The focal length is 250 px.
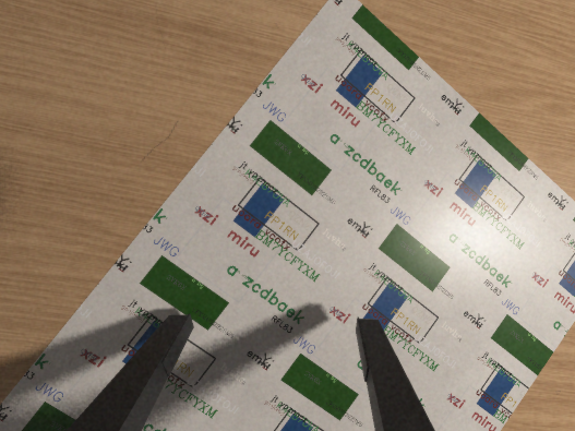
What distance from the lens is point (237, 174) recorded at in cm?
12.0

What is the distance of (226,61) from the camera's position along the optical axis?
0.121 metres

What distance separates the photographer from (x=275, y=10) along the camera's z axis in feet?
0.402

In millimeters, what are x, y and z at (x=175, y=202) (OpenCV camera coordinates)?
(-50, -6, 118)

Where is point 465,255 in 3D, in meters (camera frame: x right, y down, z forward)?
(0.093, 0.021, 0.125)

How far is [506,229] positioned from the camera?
12.6 cm

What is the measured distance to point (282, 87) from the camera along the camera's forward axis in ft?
0.399

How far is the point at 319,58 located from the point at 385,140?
0.050 m

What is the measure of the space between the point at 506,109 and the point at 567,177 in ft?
0.169

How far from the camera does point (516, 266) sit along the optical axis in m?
0.126

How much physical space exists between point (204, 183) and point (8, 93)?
8.7 centimetres

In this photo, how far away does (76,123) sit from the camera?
0.117m

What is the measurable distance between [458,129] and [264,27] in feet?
0.353

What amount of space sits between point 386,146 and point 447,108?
0.039m

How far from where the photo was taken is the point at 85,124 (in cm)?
11.8

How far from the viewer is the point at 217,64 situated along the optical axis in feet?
0.396

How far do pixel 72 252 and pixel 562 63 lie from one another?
26.2 cm

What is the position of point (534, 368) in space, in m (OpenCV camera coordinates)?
(0.136, 0.084, 0.126)
